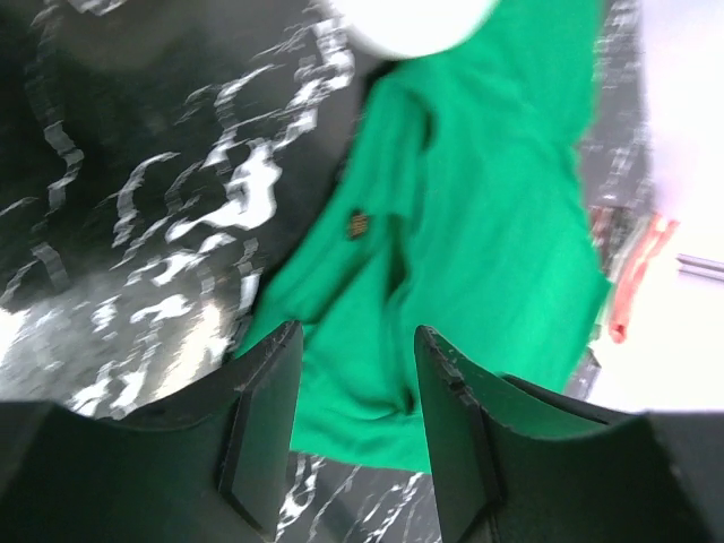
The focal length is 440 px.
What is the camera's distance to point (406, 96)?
9.82 inches

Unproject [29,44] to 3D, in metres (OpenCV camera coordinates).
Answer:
(-0.103, -0.071, 0.135)

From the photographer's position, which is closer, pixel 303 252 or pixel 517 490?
pixel 517 490

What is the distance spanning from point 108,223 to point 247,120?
0.07 meters

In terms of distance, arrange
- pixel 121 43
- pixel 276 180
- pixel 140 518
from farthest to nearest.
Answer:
1. pixel 276 180
2. pixel 121 43
3. pixel 140 518

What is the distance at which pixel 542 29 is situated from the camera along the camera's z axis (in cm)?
34.2

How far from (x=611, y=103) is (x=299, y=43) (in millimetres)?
446

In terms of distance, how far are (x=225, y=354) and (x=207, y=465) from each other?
0.532 ft

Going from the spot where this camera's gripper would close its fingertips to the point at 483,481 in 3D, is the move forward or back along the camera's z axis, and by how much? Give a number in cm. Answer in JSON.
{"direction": "back", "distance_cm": 8.1}

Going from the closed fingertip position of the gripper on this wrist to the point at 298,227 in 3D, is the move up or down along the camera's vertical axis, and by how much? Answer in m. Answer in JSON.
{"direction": "up", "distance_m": 0.044}

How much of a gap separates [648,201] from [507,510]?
2.836ft

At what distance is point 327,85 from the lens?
217 mm

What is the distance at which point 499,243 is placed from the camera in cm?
39.2

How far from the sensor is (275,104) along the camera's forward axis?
200 millimetres

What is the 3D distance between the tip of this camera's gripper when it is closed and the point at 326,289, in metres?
0.10

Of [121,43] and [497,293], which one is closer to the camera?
[121,43]

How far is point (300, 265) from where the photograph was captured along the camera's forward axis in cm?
23.3

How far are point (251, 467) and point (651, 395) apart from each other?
98.0 centimetres

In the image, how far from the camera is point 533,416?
0.235 feet

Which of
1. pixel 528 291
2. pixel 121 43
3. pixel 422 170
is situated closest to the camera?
pixel 121 43

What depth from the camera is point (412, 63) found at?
241 mm

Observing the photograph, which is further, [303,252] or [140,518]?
[303,252]

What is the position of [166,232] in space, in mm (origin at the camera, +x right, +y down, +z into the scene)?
(-81, -18, 181)

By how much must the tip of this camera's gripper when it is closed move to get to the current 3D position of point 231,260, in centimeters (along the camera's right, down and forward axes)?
(-6.0, -2.6, 5.8)

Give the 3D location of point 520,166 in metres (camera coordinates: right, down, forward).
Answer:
(0.135, -0.094, 0.379)

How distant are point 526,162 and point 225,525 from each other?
37.6 centimetres

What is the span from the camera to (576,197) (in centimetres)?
48.4
